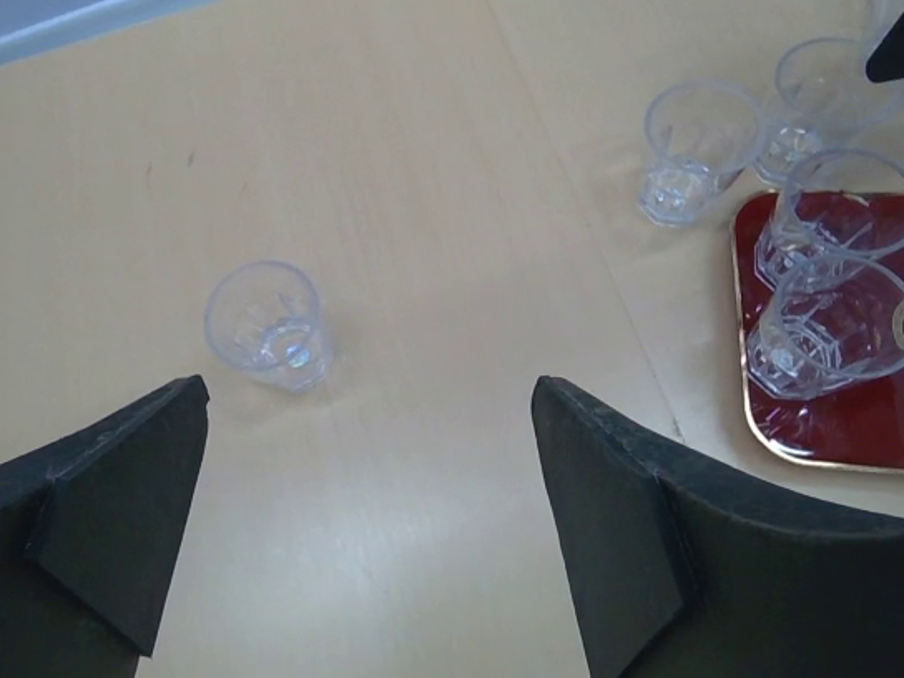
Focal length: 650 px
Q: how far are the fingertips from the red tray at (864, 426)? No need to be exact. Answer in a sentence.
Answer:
The separation between the fingertips and the red tray at (864, 426) measures 13 in.
